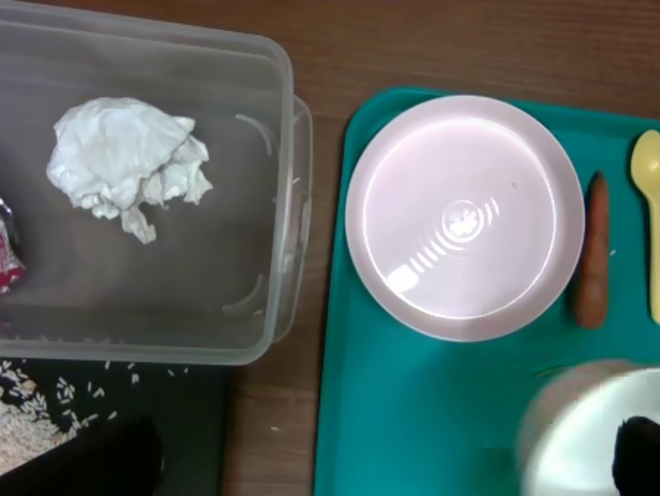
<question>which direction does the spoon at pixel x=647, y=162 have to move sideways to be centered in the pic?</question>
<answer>left</answer>
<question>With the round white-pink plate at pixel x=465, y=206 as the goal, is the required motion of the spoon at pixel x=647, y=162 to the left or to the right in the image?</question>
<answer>left</answer>
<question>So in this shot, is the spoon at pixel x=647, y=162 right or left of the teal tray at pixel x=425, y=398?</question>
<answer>right</answer>
